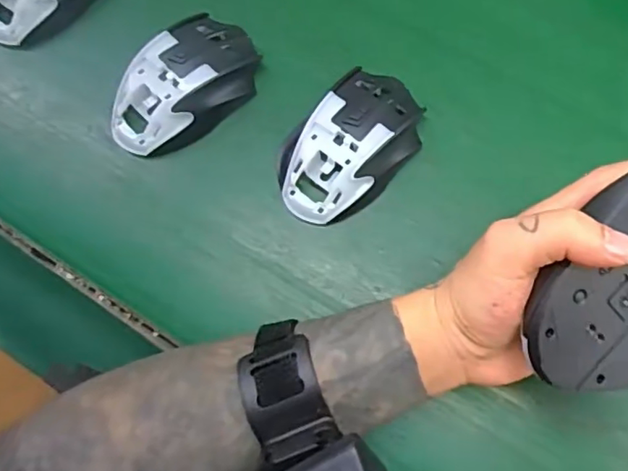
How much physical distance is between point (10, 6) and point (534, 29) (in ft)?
1.31

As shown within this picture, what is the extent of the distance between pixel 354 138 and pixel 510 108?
5.16 inches

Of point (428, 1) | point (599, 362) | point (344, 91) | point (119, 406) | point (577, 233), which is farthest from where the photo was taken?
point (428, 1)

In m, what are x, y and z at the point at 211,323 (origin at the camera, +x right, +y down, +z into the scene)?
(-0.060, 0.050, 0.365)

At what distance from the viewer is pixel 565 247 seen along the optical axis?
231mm

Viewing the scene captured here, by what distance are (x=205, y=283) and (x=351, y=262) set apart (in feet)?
0.31

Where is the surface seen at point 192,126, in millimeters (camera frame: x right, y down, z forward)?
(-83, -77, 396)

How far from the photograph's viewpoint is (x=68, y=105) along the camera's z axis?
16.98 inches

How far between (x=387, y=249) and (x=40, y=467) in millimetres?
217

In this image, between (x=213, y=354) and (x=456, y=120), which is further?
(x=456, y=120)

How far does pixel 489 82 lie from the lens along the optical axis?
1.340 feet

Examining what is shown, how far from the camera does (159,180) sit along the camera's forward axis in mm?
403

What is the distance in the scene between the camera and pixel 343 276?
0.38 m

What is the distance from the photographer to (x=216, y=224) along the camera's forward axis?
0.39 meters

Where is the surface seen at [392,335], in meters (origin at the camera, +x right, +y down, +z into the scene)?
(0.040, 0.047, 0.285)

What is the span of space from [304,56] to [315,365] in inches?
9.32

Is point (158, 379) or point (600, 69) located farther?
point (600, 69)

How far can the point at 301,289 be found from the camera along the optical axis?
37.2 cm

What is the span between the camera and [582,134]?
15.46 inches

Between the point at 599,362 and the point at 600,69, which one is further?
the point at 600,69

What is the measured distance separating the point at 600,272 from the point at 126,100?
31.8 centimetres

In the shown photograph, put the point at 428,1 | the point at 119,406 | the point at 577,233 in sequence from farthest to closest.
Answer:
the point at 428,1 → the point at 119,406 → the point at 577,233

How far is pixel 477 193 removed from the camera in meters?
0.40
